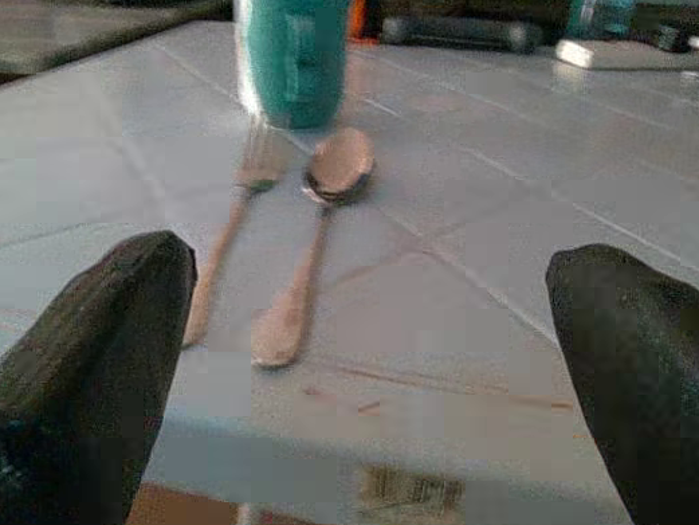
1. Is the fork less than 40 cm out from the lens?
Yes.
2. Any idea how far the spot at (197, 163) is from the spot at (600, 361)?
29.5 cm.
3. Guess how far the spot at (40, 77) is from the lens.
49.3 cm.
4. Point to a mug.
(291, 49)
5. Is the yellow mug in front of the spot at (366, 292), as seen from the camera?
Not found.
